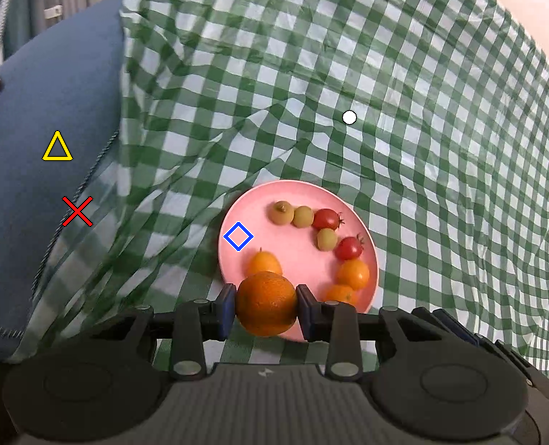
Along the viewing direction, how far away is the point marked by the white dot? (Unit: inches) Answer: Roughly 18.2 inches from the viewpoint.
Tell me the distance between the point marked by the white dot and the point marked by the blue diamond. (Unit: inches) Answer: Close to 12.9 inches.
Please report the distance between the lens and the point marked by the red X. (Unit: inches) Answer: Roughly 9.0 inches from the viewpoint.
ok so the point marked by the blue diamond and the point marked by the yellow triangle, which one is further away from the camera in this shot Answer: It's the point marked by the blue diamond.
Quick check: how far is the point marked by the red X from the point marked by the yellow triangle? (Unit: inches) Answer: I get 3.1 inches.
